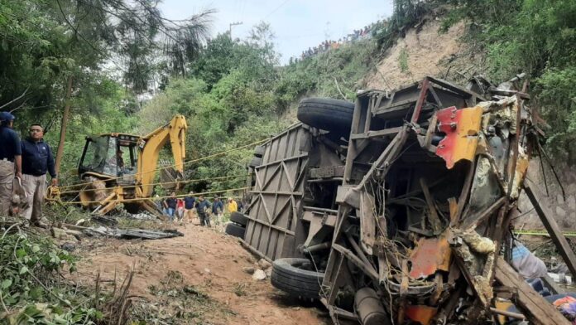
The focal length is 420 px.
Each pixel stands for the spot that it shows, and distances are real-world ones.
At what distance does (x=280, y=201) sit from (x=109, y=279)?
3.68 meters

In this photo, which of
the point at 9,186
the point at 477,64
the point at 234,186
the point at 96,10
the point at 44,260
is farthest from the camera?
the point at 234,186

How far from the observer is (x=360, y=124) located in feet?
18.5

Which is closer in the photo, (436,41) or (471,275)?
(471,275)

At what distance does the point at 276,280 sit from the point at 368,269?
1695mm

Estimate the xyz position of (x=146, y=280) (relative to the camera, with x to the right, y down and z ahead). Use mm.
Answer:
(-1818, 1510, 5434)

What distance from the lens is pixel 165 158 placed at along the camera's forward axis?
80.8 feet

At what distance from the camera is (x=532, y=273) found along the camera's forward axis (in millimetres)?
4996

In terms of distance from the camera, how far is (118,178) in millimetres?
12086

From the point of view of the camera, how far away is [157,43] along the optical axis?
16.1ft

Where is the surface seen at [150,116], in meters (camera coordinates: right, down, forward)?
(-10.39, -3.46, 32.00)

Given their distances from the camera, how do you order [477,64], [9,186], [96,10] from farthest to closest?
[477,64] > [9,186] > [96,10]

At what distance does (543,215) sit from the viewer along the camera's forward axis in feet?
13.9

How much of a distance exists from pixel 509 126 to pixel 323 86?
65.0 ft

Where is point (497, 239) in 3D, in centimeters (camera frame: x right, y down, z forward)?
(193, 70, 390)

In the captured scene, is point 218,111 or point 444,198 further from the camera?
point 218,111

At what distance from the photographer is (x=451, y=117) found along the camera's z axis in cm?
401

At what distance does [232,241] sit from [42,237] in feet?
17.5

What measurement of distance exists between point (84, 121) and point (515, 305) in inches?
503

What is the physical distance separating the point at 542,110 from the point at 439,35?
9.02 m

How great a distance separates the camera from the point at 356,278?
5164mm

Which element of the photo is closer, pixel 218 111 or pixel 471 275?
pixel 471 275

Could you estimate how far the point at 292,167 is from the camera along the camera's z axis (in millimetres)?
7605
